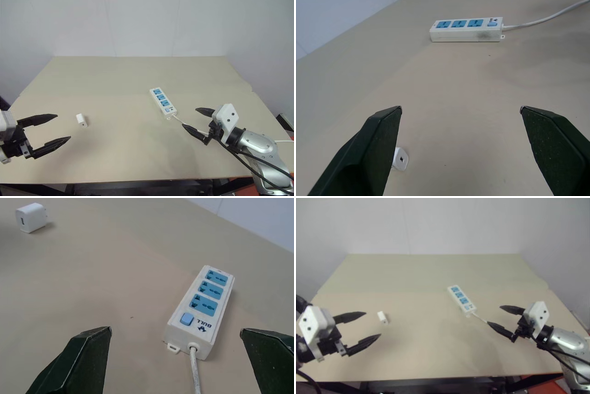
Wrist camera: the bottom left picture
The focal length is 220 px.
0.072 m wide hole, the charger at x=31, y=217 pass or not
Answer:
Yes.
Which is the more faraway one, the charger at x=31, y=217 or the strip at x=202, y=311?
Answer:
charger
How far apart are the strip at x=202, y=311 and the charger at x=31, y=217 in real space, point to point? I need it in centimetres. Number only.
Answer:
31.8
